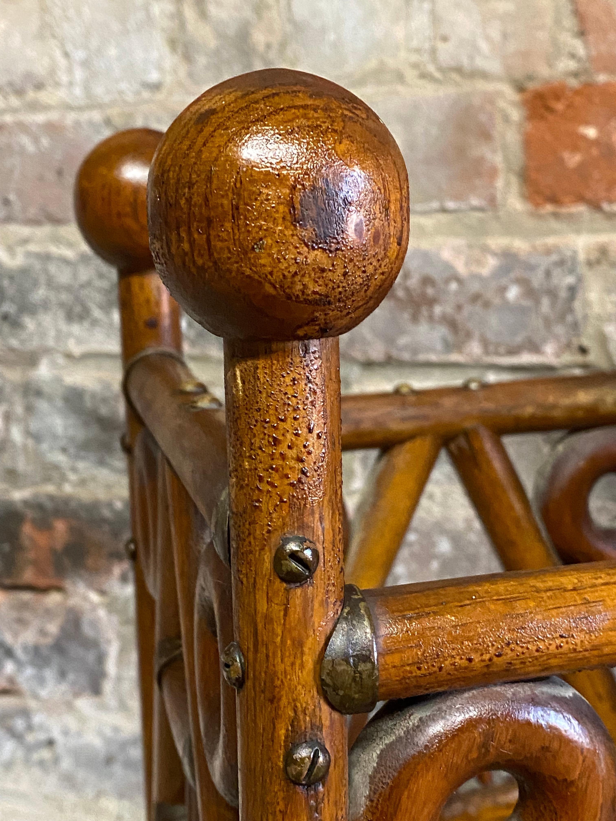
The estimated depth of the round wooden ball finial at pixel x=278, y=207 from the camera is 0.254 m.
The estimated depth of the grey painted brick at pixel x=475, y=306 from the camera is 0.593 m.
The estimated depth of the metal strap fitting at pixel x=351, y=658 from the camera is 0.279 m.
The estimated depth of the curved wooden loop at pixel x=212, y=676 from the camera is 0.327 m.
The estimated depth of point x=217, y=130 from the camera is 0.259 m.
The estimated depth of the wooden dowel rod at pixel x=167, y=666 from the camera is 0.405 m.
